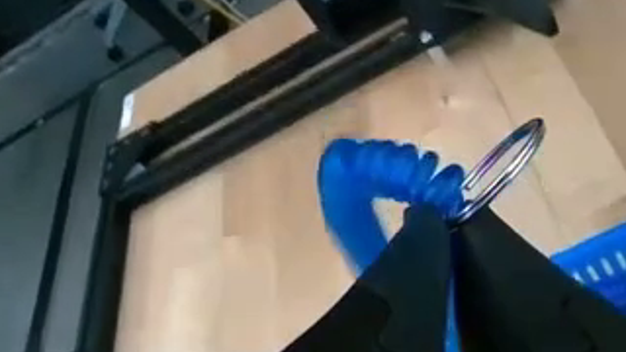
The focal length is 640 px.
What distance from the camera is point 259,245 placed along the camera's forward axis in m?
0.472

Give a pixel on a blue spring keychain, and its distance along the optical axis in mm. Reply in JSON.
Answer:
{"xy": [372, 182], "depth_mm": 118}

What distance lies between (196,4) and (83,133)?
2.267 feet

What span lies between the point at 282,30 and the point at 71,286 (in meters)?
1.708

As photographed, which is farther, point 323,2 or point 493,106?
point 493,106

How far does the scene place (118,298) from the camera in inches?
20.75

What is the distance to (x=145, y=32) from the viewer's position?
2.815 metres

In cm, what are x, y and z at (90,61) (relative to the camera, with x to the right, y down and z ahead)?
(-97.9, -51.7, 292.8)

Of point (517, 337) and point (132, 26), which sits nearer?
point (517, 337)

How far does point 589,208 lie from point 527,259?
28.6 centimetres

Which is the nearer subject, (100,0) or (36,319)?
(36,319)

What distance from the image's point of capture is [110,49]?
9.449ft

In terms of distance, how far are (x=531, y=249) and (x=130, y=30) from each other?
119.19 inches

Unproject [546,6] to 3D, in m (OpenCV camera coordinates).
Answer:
(0.082, -0.059, 0.211)

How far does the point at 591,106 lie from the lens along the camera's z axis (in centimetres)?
36.8

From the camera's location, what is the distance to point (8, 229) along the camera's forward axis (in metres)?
2.518

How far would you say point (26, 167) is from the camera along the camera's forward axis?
8.923 feet

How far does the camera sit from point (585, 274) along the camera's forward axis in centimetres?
27.8
